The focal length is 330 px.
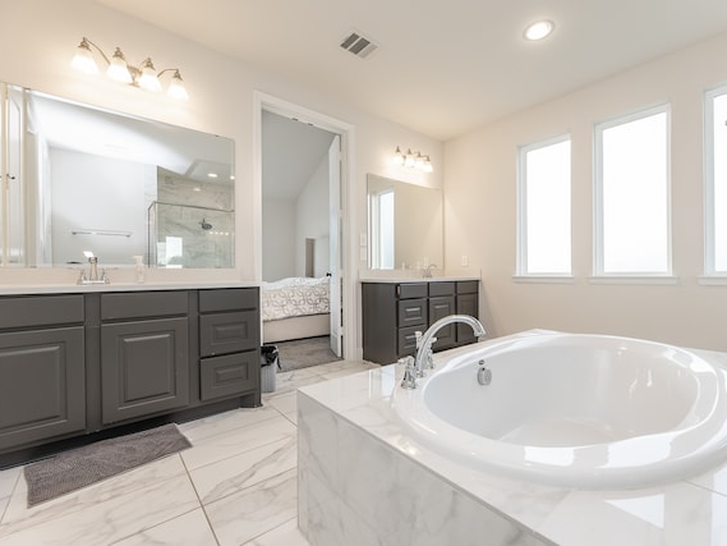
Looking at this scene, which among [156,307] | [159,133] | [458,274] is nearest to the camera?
[156,307]

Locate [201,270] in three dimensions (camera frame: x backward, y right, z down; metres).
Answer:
(-2.40, -1.13, -0.02)

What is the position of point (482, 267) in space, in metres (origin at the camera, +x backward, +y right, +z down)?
(-3.63, 1.32, -0.06)

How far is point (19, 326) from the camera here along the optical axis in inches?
60.4

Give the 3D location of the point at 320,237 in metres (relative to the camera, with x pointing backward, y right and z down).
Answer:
(-6.20, -0.78, -0.66)

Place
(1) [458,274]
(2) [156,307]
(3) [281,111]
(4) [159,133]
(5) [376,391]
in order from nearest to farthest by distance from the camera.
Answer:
(5) [376,391] → (2) [156,307] → (4) [159,133] → (3) [281,111] → (1) [458,274]

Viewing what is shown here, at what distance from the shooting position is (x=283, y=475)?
58.5 inches

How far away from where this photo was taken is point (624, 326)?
2596 mm

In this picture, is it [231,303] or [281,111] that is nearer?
[231,303]

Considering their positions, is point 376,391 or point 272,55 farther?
point 272,55

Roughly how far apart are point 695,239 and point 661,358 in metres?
1.47

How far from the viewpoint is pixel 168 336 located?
1891 millimetres

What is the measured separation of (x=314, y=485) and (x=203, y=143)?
2.31 meters

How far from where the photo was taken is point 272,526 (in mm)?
1191

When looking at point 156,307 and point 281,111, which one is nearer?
point 156,307

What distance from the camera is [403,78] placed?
2.78 metres

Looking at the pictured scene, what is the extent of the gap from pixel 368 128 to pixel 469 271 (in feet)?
6.20

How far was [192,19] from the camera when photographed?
7.12 ft

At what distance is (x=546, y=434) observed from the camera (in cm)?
152

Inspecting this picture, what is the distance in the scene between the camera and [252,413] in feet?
6.96

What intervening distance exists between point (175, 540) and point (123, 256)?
167 centimetres

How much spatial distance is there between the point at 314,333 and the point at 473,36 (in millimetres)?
3439

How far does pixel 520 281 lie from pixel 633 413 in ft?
6.48
